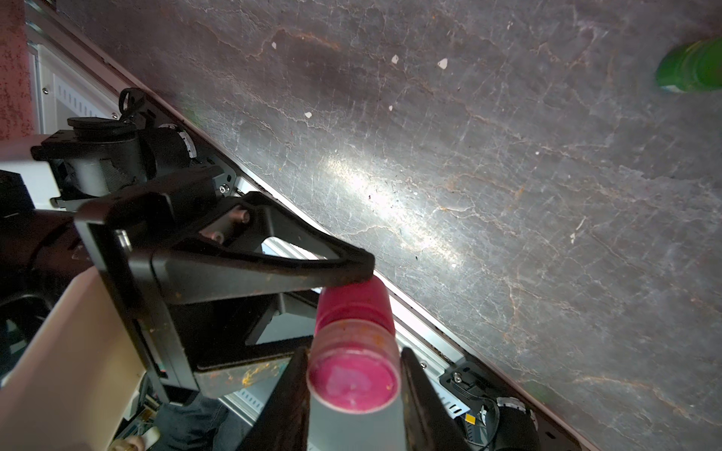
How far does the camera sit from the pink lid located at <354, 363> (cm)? Approximately 8.3cm
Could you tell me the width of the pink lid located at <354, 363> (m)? Approximately 0.031m
